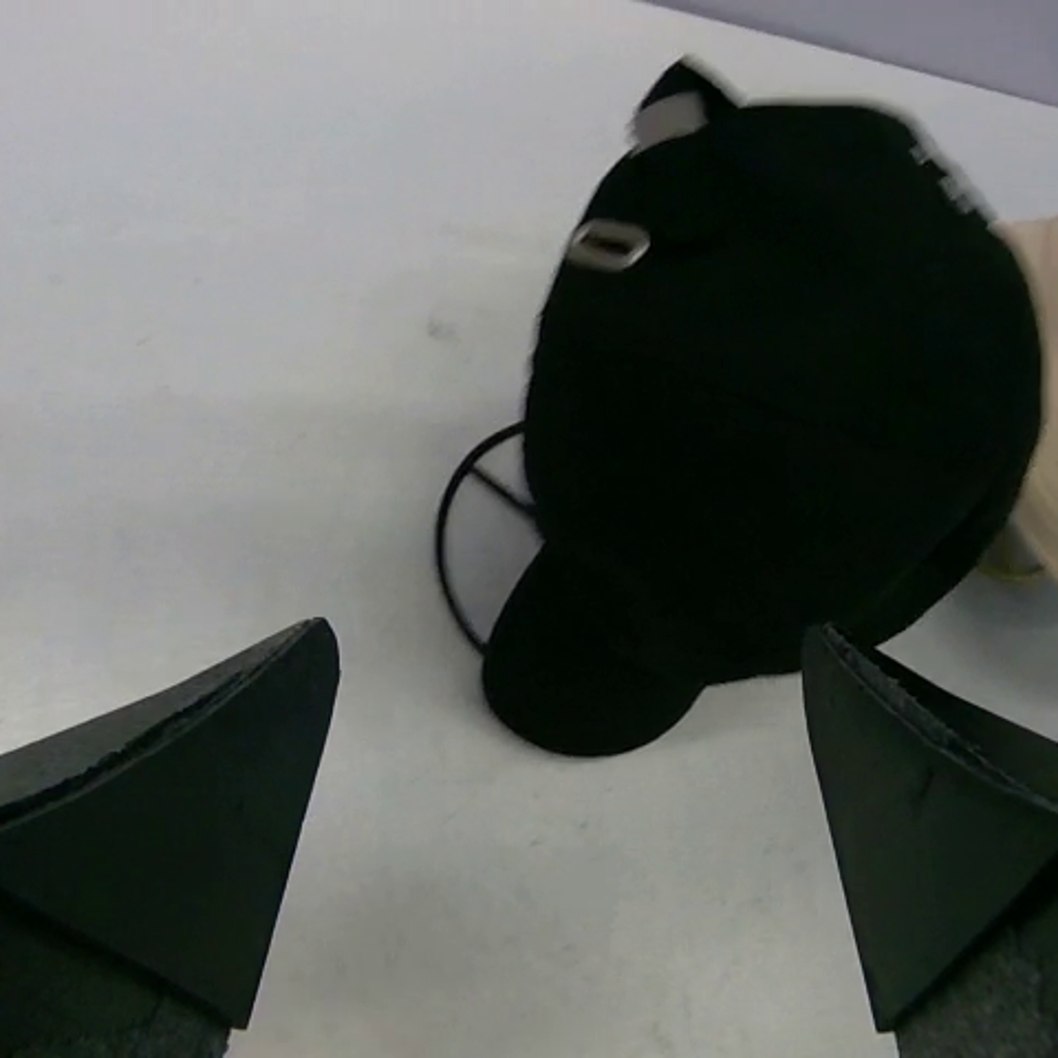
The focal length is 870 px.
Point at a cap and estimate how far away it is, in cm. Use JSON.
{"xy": [779, 419], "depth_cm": 21.2}
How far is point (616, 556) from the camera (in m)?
0.246
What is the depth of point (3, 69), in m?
0.383
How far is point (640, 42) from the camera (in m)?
0.558
